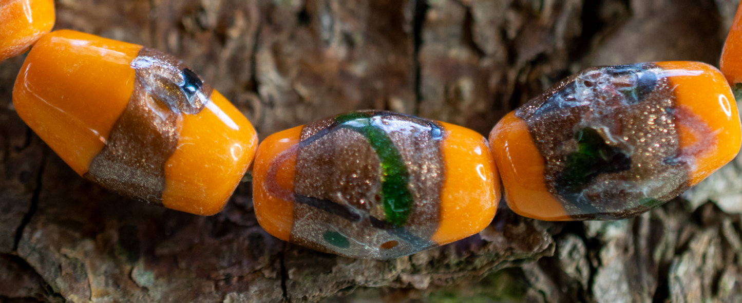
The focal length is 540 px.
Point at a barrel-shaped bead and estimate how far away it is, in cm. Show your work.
Position in the image: (375, 185)
Edges: (253, 185), (498, 183)
Apparent span = sqrt((498 - 253)**2 + (185 - 183)**2) = 245 px
Physical span ~ 1.8 cm
Distance from the camera = focal length * physical span / apparent span = 540 * 1.8 / 245 = 4.0 cm
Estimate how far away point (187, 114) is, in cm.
4.1
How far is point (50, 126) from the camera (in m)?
0.04
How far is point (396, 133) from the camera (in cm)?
4.0
